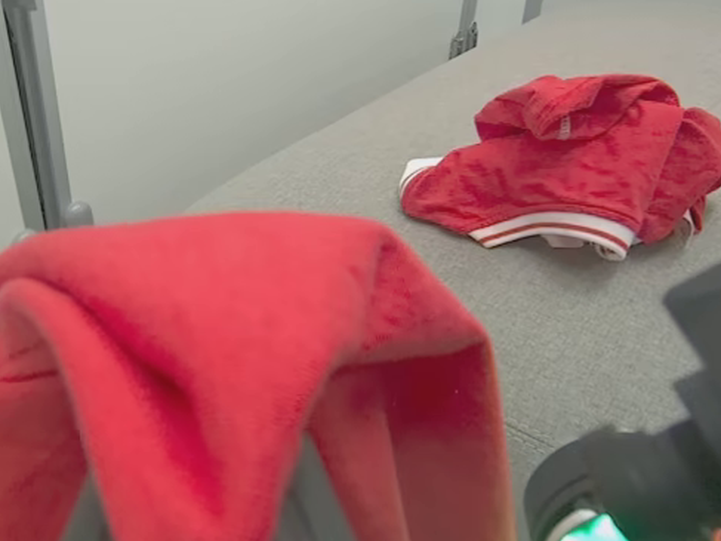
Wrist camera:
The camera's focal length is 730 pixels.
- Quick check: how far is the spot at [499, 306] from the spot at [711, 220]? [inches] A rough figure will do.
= 8
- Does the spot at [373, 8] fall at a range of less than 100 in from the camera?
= Yep
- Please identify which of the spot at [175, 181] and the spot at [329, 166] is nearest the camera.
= spot at [329, 166]
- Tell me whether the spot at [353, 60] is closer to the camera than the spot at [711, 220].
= Nope
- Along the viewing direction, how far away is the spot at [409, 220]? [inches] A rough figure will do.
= 22
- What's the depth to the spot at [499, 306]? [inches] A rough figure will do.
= 19
